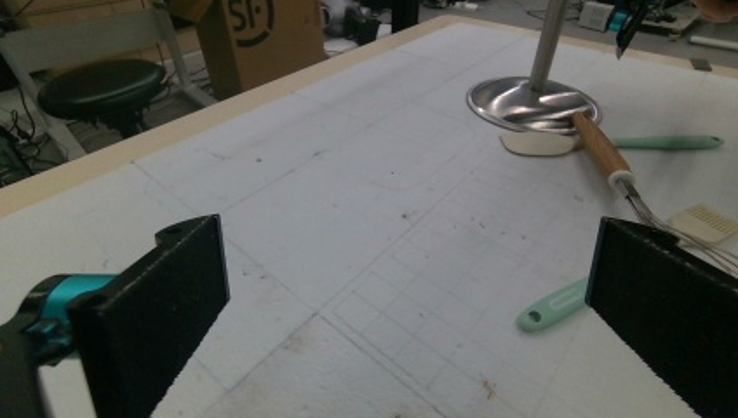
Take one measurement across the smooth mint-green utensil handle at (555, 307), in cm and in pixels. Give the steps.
Real size ~ 1.5 cm
Edges: (549, 295), (561, 319)
Size in the image = sqrt((561 - 549)**2 + (319 - 295)**2) = 27 px
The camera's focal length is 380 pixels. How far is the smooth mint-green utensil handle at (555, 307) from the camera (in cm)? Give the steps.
Depth = focal length * real size / size in the image = 380 * 1.5 / 27 = 21.1 cm
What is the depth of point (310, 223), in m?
0.291
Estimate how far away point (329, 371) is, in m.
0.203
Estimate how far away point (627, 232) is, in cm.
8.0
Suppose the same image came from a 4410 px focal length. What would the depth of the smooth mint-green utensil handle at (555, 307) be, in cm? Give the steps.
Depth = focal length * real size / size in the image = 4410 * 1.5 / 27 = 245.0 cm
